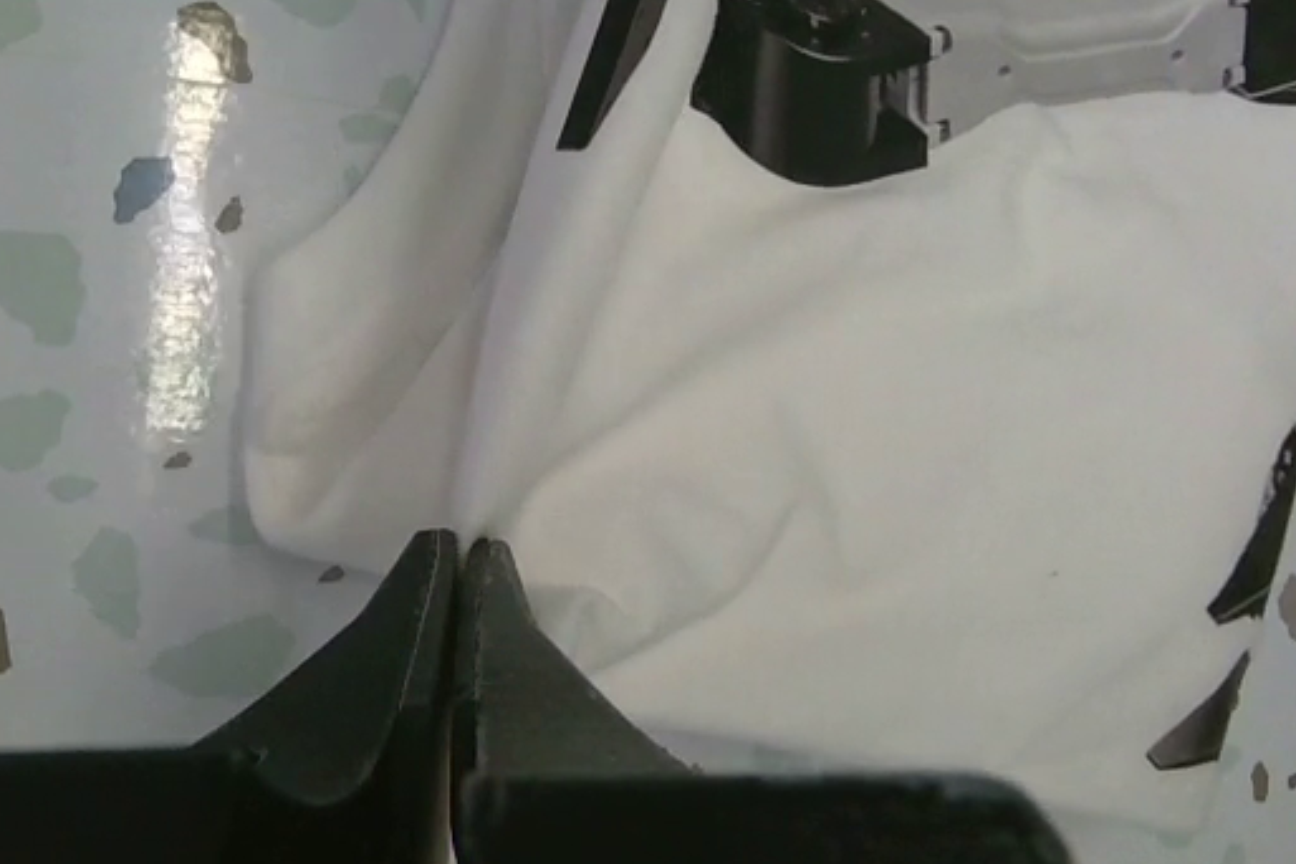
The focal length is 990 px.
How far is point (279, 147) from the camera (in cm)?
20.3
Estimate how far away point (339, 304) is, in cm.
20.2
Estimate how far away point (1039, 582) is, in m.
0.213
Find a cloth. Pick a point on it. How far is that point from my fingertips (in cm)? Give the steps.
Where the fingertips would meet: at (461, 557), depth ≈ 14.8 cm
Cloth: at (880, 473), depth ≈ 20.3 cm
Forward = object depth - fingertip depth = 20.3 - 14.8 = 5.5 cm
Right of the fingertips ≈ 8.3 cm
Down from the fingertips ≈ -0.8 cm
Straight-line distance = sqrt(forward^2 + right^2 + down^2) = sqrt(5.5^2 + 8.3^2 + (-0.8)^2) = 10.0 cm
